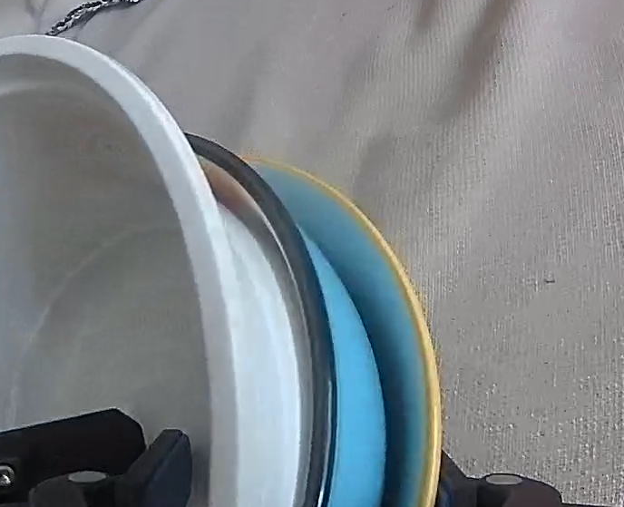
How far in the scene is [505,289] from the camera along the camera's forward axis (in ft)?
0.619

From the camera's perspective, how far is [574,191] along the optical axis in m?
0.193

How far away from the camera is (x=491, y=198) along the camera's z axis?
0.676 ft

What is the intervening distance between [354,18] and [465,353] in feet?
0.556

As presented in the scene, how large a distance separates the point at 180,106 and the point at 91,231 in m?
0.181

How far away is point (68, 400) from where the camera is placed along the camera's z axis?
15.5cm

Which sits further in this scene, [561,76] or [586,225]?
[561,76]

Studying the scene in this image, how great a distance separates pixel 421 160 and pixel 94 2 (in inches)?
12.72

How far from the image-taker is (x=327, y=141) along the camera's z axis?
25.4 centimetres

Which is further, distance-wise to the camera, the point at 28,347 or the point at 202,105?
the point at 202,105

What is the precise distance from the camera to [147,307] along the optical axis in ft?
0.490

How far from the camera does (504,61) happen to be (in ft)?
0.744

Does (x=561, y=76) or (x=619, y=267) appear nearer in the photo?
(x=619, y=267)

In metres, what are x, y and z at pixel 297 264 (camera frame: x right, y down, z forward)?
(-0.002, 0.002, 0.101)

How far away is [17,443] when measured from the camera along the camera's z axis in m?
0.124

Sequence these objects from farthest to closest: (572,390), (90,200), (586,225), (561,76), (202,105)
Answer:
(202,105), (561,76), (586,225), (572,390), (90,200)

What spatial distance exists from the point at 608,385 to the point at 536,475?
0.030m

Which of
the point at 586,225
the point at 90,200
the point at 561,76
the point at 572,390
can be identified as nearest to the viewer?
the point at 90,200

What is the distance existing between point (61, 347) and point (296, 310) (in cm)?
8.6

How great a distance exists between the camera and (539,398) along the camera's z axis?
16.8cm

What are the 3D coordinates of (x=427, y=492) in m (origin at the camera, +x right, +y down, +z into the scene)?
(0.017, 0.035, 0.095)

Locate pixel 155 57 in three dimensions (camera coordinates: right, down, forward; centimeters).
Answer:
(-8.6, -10.9, 35.9)

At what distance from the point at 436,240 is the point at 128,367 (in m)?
0.104
